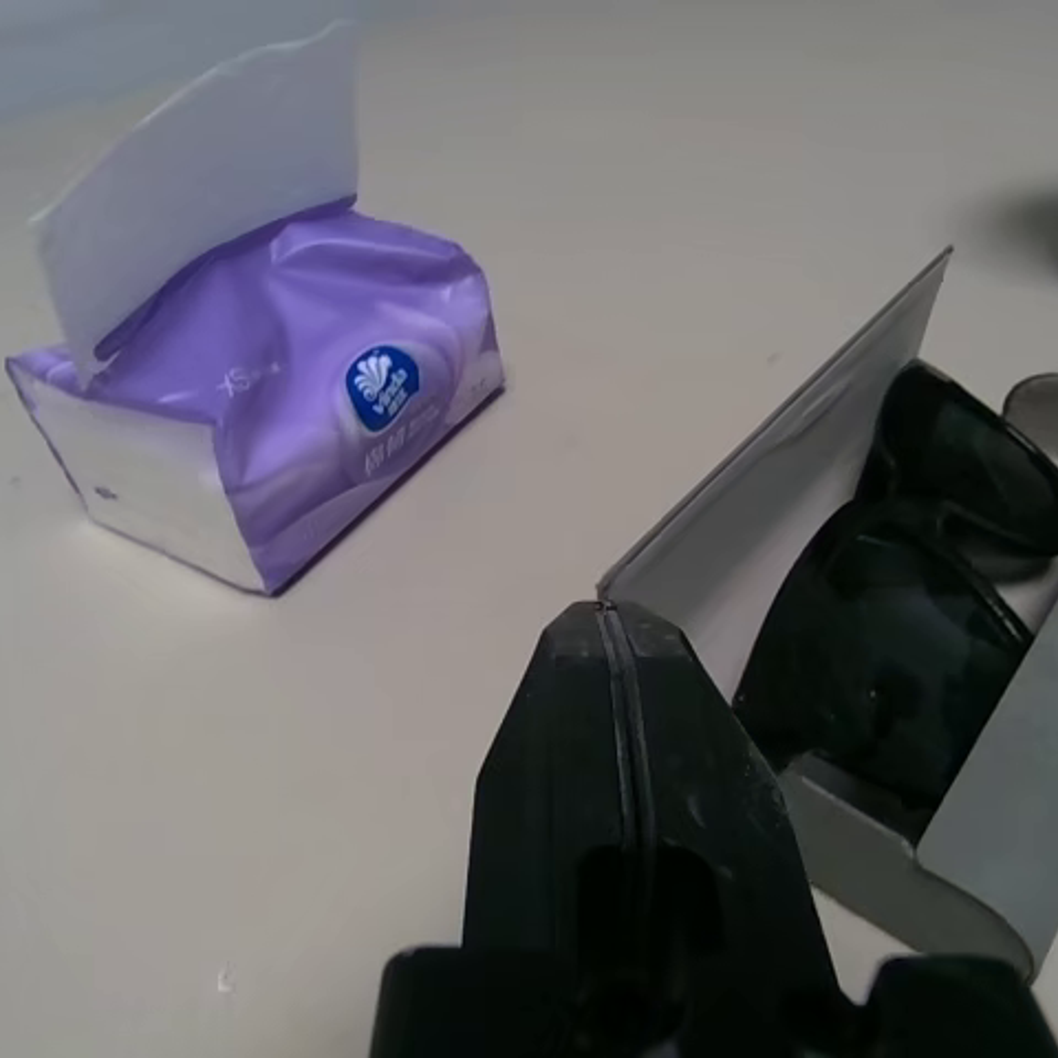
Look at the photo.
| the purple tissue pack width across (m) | 0.128 |
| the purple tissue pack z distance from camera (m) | 0.234 |
